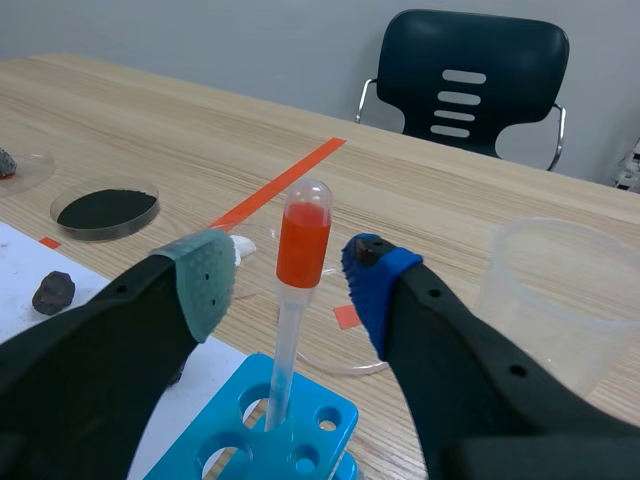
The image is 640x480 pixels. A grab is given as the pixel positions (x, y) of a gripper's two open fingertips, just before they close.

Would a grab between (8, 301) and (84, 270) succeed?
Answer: No

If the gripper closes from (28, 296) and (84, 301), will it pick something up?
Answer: Yes

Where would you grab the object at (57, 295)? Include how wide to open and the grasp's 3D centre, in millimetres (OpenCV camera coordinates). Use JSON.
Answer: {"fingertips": [[14, 317], [93, 282]], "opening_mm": 49, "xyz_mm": [-185, 42, 265]}

